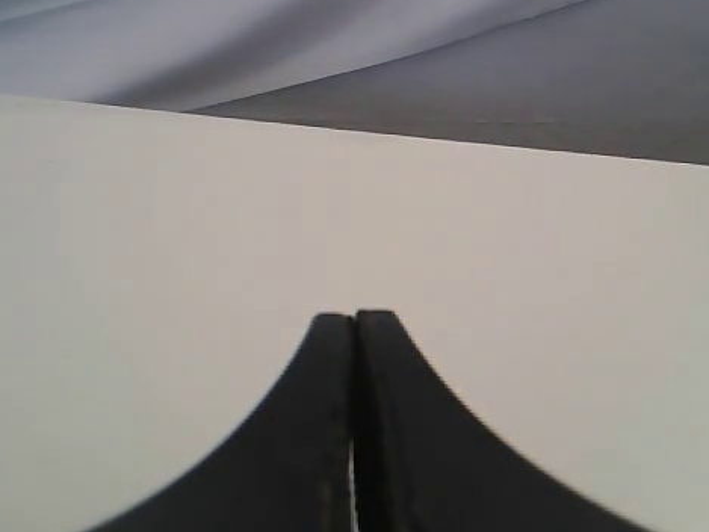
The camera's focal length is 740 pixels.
Q1. From the camera, how far is the spot at <693, 452>?
A1. About 38.0 cm

Q2. Which is farther out, the spot at <676, 132> or the spot at <160, 371>?
A2. The spot at <676, 132>

Q3. Work out how far the spot at <635, 147> is from the spot at <396, 117>.
A3. About 32.8 cm

Q4. Length of the straight line joining the spot at <693, 452> and the spot at <676, 132>?
A4. About 72.4 cm

Q5. What distance is the spot at <635, 147> from the camera at?
A5. About 101.3 cm

Q6. Depth to the spot at <345, 88>, please.
A6. About 98.8 cm

